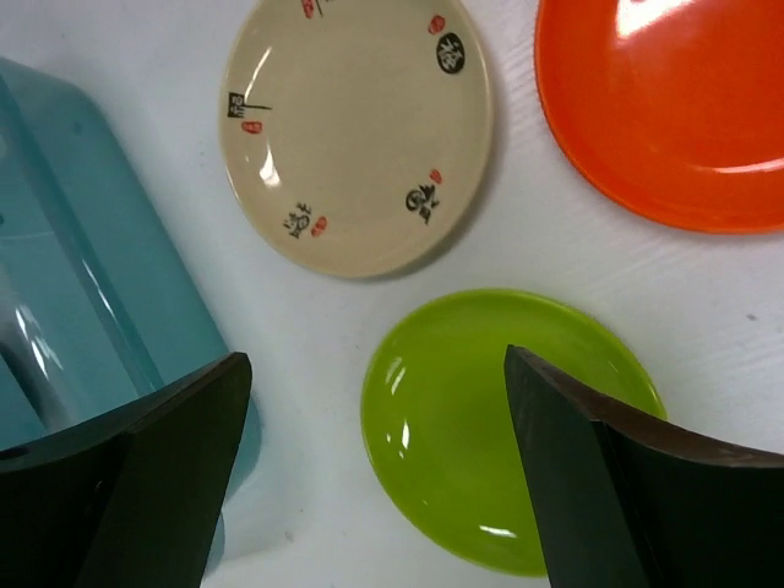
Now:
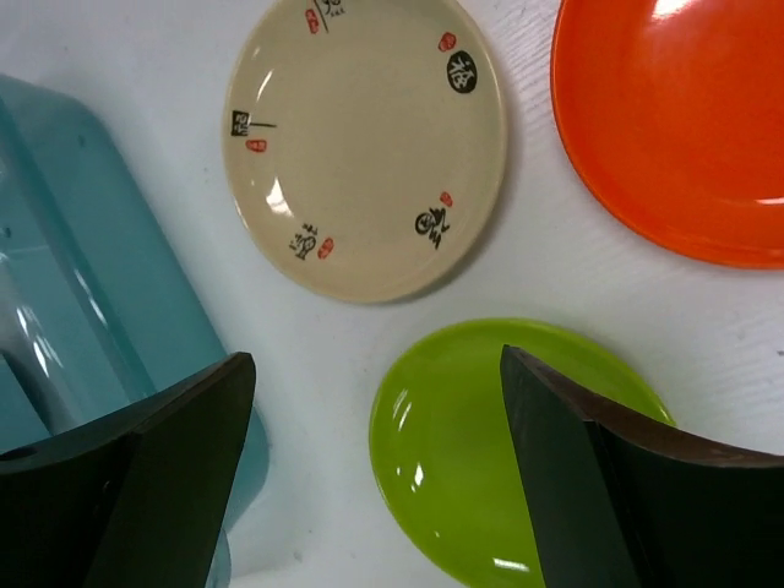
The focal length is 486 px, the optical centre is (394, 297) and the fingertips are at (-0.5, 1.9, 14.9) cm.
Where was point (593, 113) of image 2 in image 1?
[575, 93]
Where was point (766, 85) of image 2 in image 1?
[737, 71]
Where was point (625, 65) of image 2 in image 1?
[605, 55]
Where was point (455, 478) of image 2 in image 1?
[445, 447]
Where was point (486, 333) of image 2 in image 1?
[475, 304]
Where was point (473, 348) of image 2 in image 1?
[463, 319]
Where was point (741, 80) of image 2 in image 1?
[715, 68]
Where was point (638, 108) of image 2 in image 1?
[618, 92]
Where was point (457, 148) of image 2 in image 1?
[446, 127]
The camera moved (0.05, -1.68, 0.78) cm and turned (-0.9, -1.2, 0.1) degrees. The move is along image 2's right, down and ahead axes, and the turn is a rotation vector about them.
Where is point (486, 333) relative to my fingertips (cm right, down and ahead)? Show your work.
Same point in image 1: (475, 304)
Lens distortion: small
Without the rotation = (475, 304) rotated by (0.9, 1.2, -0.1) degrees = (485, 296)
Parallax in y = 296 - 333 = -37 px
Pixels from centre = 296 - 297 = -1 px
Depth = (focal length * move down - pixels from centre * move ahead) / parallax = (486 * (-1.68) - (-1) * 0.78) / (-37) = (-816.48 - (-0.78)) / (-37) = -815.7 / (-37) = 22.0 cm
Right of the camera = (x - centre x) * depth / focal length = (486 - 394) * 22.0 / 486 = 4.2 cm
Down from the camera = (y - centre y) * depth / focal length = (333 - 297) * 22.0 / 486 = 1.6 cm
Offset = (right, down, depth) - fingertips = (4.2, 1.6, 22.0) - (-0.5, 1.9, 14.9) = (4.7, -0.3, 7.1) cm
Between the fingers? no
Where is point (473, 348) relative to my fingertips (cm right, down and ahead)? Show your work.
Same point in image 1: (463, 319)
Lens distortion: small
Without the rotation = (463, 319) rotated by (0.9, 1.2, -0.1) degrees = (473, 311)
Parallax in y = 311 - 348 = -37 px
Pixels from centre = 311 - 297 = 14 px
Depth = (focal length * move down - pixels from centre * move ahead) / parallax = (486 * (-1.68) - 14 * 0.78) / (-37) = (-816.48 - 10.92) / (-37) = -827.4 / (-37) = 22.4 cm
Right of the camera = (x - centre x) * depth / focal length = (473 - 394) * 22.4 / 486 = 3.6 cm
Down from the camera = (y - centre y) * depth / focal length = (348 - 297) * 22.4 / 486 = 2.4 cm
Offset = (right, down, depth) - fingertips = (3.6, 2.4, 22.4) - (-0.5, 1.9, 14.9) = (4.1, 0.5, 7.5) cm
Between the fingers? no
